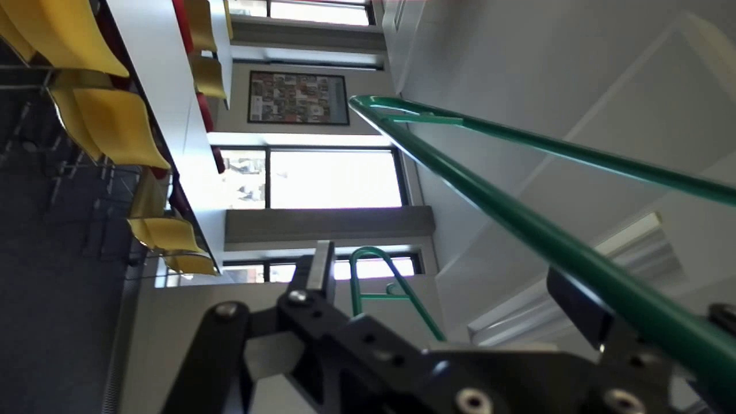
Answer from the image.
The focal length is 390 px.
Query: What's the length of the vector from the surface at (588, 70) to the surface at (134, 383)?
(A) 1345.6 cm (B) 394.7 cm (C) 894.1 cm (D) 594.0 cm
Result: (B) 394.7 cm
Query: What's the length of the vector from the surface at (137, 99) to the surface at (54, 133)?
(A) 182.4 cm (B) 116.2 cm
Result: (B) 116.2 cm
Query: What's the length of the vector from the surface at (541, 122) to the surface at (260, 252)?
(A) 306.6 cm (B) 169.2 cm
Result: (A) 306.6 cm
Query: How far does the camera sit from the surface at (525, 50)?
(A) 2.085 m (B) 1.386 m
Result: (A) 2.085 m
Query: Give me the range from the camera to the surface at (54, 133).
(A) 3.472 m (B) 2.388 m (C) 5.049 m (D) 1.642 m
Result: (B) 2.388 m
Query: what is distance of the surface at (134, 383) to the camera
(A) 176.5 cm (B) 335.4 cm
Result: (B) 335.4 cm
